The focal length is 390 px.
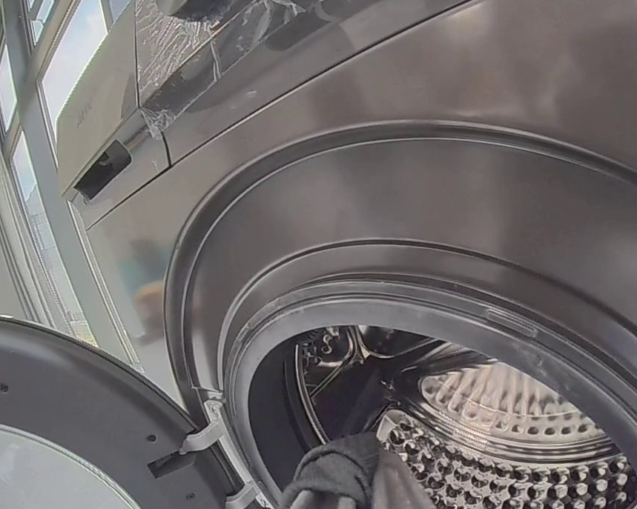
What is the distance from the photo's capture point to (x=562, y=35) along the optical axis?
0.305 ft

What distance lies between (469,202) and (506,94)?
0.043 meters

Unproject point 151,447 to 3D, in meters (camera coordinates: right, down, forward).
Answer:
(-0.145, 0.165, 0.300)

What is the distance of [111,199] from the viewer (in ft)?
0.984

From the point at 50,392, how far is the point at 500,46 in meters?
0.372

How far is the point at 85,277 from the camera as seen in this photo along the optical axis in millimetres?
2400

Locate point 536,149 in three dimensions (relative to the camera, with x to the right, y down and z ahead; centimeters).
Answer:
(7.1, -3.5, 11.2)

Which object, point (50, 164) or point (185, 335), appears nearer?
point (185, 335)

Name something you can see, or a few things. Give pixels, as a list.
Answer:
- black cloth (334, 463)

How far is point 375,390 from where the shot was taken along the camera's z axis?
22.33 inches

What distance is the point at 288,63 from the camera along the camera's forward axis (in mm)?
153

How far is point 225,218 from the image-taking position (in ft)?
0.730

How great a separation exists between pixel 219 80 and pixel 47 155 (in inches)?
110.13

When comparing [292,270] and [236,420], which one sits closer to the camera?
[292,270]

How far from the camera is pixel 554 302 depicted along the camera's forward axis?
131 mm

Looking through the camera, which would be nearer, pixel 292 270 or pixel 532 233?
pixel 532 233

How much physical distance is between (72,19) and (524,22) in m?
2.397

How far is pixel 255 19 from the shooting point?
15.1 cm
